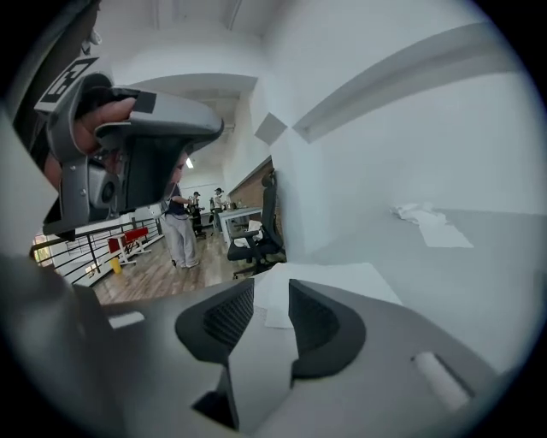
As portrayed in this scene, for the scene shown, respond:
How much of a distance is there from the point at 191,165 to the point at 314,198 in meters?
5.48

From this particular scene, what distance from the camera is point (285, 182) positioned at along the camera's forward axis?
1.23 meters

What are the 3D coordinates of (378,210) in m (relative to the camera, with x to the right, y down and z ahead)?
(0.678, -0.042, 0.685)

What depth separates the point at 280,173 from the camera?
1.26 meters

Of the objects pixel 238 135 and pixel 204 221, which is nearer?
pixel 238 135

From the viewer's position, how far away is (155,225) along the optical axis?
4.38 m

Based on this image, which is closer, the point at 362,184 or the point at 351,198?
the point at 362,184

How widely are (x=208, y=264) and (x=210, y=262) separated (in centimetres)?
8.7

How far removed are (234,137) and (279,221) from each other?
8.681 ft

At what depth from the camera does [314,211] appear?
1127mm

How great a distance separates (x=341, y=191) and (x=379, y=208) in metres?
0.31

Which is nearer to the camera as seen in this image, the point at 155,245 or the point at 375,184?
the point at 375,184

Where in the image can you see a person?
(179, 225)

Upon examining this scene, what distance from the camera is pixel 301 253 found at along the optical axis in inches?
48.02

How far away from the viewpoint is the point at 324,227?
3.756 feet

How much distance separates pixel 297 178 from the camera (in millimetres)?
1057

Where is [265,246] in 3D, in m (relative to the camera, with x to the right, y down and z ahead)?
(-0.061, 0.289, 1.215)

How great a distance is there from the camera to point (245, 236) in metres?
1.05
